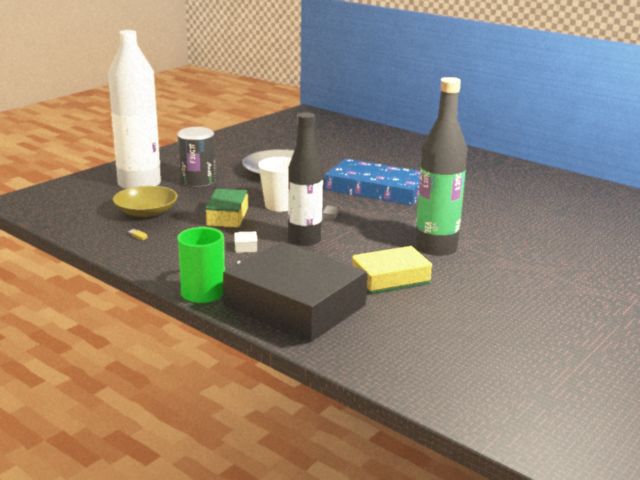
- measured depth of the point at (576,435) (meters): 1.0
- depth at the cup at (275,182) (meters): 1.6
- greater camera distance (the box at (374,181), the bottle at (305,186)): box
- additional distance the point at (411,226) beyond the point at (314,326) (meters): 0.4
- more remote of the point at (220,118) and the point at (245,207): point at (220,118)
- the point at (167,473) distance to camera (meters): 2.2
